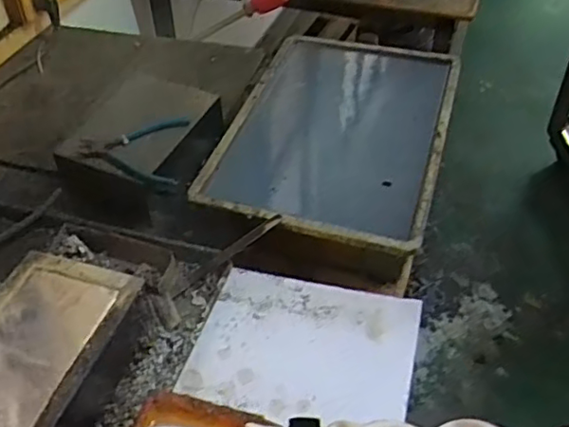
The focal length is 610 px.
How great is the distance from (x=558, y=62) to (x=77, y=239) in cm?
193.3

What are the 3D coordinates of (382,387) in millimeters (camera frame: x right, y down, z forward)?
(104, 184, 643)

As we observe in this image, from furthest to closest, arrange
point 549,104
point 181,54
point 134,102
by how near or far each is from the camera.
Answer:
point 549,104, point 181,54, point 134,102

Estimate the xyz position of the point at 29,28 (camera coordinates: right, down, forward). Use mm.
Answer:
(-502, -363, 1200)

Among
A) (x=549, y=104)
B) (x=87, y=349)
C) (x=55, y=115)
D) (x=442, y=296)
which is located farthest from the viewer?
(x=549, y=104)

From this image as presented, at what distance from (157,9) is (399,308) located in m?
1.206

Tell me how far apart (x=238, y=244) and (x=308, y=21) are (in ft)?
7.394

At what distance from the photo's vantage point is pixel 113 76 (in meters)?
1.103

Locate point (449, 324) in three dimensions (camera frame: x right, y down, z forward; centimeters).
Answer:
(48.3, 32.7, 178.8)

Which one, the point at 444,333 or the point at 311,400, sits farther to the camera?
the point at 444,333

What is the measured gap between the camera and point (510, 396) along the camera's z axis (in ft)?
5.592

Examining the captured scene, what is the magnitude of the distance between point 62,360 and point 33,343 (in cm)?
3.7

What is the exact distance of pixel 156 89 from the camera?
3.018 ft

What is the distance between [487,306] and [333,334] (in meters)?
1.327

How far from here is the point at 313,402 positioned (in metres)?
0.628

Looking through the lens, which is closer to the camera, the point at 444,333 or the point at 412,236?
the point at 412,236

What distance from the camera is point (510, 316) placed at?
6.128ft

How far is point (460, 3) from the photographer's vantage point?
137.4cm

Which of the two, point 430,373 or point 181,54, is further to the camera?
point 430,373

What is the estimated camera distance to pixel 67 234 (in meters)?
0.687

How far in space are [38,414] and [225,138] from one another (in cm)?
45.3

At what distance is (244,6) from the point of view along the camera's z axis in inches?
56.46

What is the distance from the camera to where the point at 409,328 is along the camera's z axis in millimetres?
692
